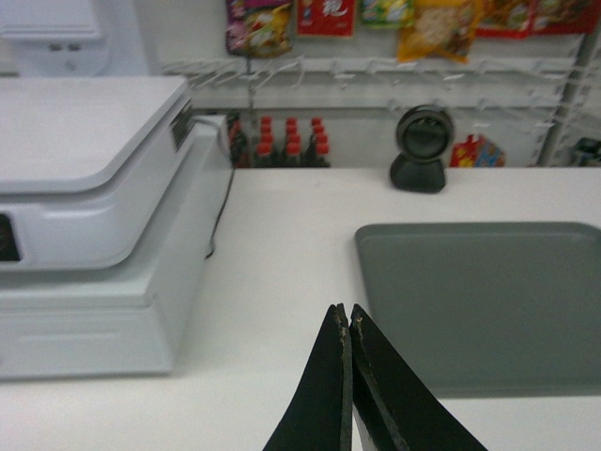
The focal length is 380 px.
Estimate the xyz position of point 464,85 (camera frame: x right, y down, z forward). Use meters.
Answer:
(0.432, -0.414, 1.051)

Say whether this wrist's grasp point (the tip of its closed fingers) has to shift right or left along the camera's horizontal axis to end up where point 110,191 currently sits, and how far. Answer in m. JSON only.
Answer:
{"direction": "left", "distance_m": 0.147}

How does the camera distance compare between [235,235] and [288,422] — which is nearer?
[288,422]

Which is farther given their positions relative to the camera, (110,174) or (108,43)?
(108,43)

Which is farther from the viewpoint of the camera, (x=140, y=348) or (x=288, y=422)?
(x=140, y=348)

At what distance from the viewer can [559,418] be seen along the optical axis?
1.037ft

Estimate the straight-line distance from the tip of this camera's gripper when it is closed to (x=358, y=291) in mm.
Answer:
343

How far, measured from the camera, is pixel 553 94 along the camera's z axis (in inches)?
42.55

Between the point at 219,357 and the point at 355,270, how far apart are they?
0.19m

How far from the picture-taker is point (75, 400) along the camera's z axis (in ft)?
1.05

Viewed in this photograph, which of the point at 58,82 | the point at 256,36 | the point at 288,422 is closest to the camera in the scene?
the point at 288,422

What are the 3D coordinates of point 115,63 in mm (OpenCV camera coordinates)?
(-267, -237, 521)

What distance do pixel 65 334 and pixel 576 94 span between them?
1332 mm

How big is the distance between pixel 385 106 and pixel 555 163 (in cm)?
59.2

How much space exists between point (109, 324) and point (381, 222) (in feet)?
1.26

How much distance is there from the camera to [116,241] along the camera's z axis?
27.1 cm

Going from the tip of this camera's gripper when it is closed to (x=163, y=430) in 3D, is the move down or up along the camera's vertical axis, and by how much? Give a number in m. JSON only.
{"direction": "down", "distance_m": 0.134}

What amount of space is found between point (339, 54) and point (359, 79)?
0.280ft

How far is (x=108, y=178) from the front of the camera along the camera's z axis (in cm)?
25.9

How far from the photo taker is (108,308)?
28.4 centimetres

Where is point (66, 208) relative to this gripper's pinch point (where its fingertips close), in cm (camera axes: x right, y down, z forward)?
(-17.0, -4.0, 15.1)

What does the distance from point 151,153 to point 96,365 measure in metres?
0.19

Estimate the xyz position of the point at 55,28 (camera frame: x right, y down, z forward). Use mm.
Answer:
(-313, -256, 470)

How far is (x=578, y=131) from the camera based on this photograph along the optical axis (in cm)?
111.9

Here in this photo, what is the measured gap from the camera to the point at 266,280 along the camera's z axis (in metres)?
0.45

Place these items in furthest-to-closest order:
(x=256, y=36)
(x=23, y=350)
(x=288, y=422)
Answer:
(x=256, y=36)
(x=23, y=350)
(x=288, y=422)

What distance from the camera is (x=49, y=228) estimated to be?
25.4cm
